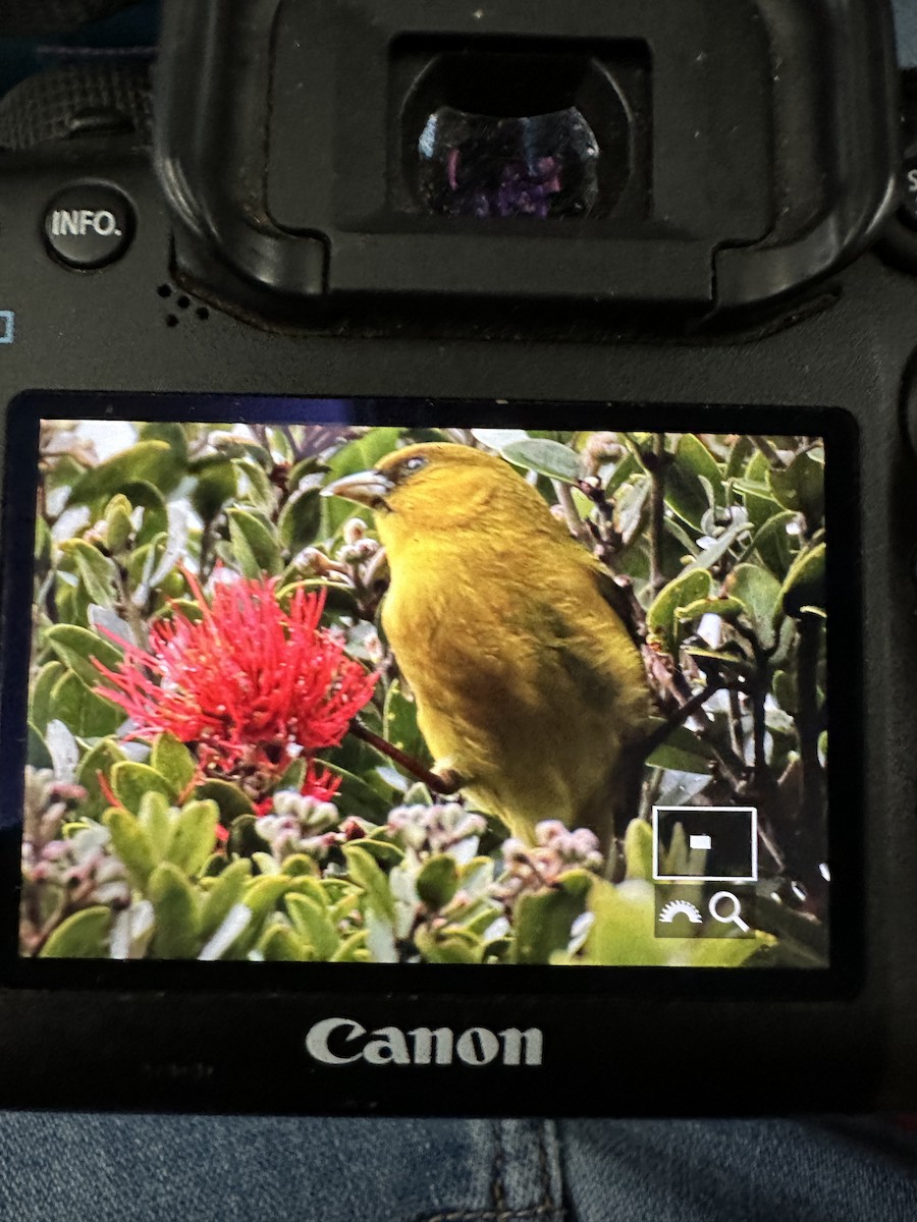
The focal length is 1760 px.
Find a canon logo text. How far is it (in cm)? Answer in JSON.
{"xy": [421, 1045], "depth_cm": 14.0}
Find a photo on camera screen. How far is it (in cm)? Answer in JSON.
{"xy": [426, 689], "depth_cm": 13.9}
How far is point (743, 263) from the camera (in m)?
0.139
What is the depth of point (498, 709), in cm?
13.9
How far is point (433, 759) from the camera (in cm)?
13.9
